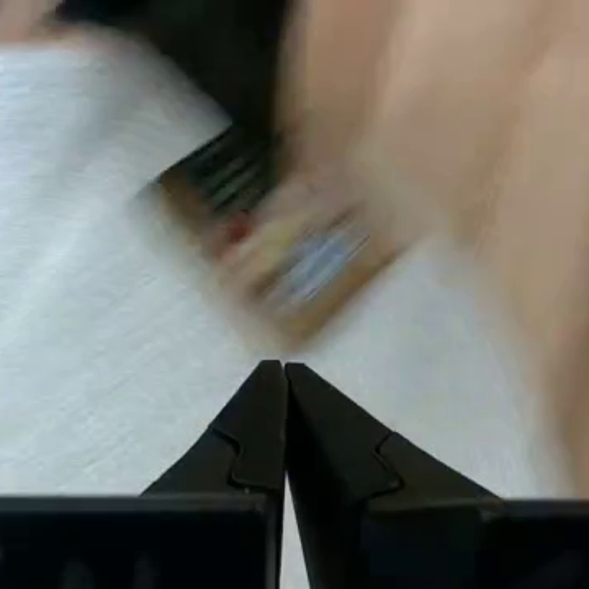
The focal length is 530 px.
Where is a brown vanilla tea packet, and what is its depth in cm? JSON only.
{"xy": [298, 246], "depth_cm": 19.7}
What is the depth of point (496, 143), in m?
0.206
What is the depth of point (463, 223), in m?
0.200
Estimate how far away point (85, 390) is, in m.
0.190
